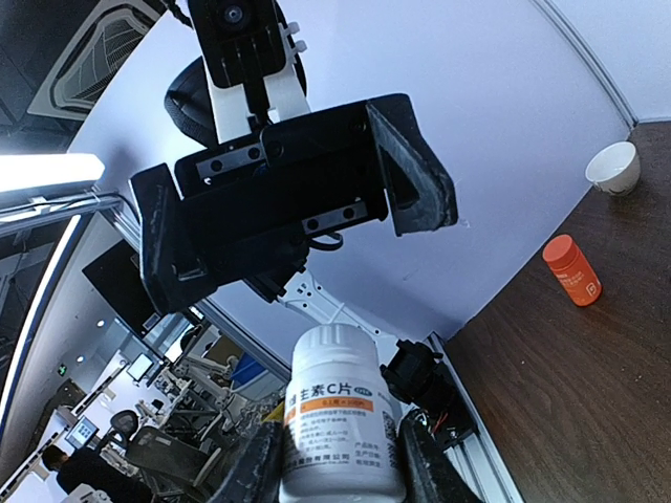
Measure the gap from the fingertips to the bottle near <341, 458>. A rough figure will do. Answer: around 2 cm
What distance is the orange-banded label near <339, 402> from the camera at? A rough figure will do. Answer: around 9 cm
